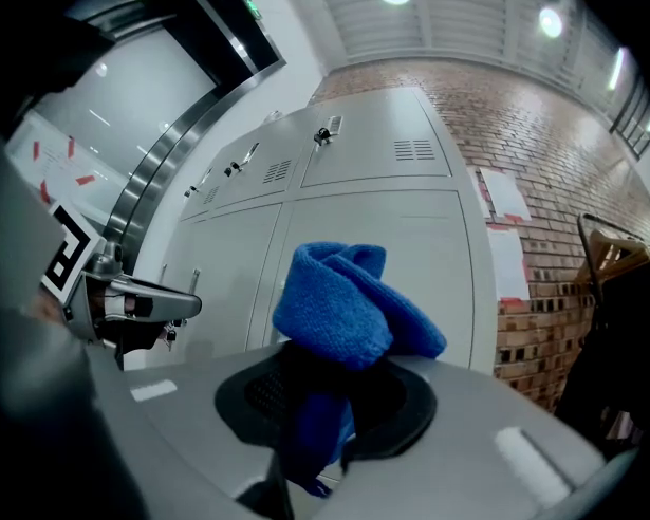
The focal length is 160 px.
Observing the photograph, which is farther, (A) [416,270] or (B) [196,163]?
(B) [196,163]

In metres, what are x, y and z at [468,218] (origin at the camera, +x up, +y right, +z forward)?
(0.055, 0.189, 0.163)

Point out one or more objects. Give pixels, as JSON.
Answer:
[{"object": "blue cloth", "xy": [350, 301]}]

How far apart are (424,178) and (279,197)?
0.263 m

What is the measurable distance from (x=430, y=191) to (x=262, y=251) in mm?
284

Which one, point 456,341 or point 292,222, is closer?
point 456,341

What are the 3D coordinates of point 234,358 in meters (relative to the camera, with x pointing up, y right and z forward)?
(-0.049, -0.045, 0.066)

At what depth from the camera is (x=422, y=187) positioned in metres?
0.202

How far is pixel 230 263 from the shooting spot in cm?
29.1

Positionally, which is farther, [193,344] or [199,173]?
[199,173]

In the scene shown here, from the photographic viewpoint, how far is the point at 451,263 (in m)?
0.157

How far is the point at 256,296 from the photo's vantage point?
24.0 cm

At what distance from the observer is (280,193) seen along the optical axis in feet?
1.006

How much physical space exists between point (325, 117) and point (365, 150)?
0.817 ft

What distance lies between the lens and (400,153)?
0.238 m

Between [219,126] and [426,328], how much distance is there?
1.242 m

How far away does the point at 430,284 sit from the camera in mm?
159

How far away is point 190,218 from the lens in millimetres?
474
